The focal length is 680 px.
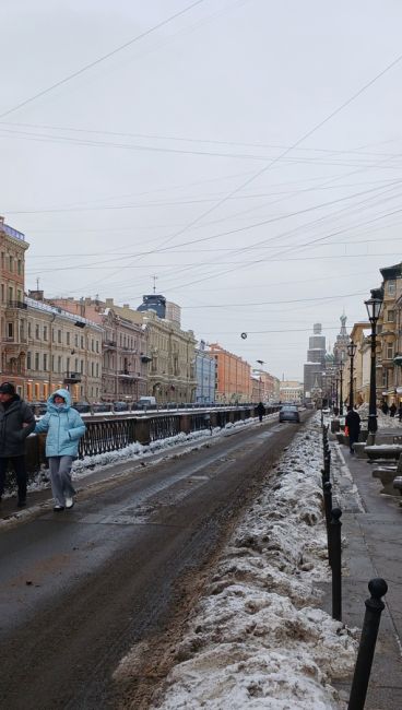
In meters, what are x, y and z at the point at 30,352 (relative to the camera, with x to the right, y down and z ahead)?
(-16.94, -0.27, 67.69)

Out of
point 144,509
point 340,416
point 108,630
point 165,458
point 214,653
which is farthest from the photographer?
point 340,416

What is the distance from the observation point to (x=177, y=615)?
5516 millimetres

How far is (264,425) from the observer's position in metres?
48.8

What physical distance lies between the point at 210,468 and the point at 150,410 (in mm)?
51267

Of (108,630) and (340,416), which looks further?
(340,416)

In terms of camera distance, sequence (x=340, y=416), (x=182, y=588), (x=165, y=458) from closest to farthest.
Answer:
(x=182, y=588)
(x=165, y=458)
(x=340, y=416)

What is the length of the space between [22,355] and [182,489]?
181 ft

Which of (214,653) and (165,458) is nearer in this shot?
(214,653)

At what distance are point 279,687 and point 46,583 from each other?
3319 mm

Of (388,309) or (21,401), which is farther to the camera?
(388,309)

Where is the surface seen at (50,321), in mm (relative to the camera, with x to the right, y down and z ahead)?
(-15864, -3519, 72125)

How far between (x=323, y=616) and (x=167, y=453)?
1595 centimetres

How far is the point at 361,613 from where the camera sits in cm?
553

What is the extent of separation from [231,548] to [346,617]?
6.79ft

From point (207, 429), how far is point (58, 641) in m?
31.1

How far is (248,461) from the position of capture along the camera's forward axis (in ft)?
63.9

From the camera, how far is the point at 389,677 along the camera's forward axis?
4262mm

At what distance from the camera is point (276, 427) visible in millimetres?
44906

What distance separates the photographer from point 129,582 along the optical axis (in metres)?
6.53

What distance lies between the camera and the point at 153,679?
4254mm

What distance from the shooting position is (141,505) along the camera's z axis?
11.0 m

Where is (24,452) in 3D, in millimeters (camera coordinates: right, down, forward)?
(-2618, 1451, 10133)
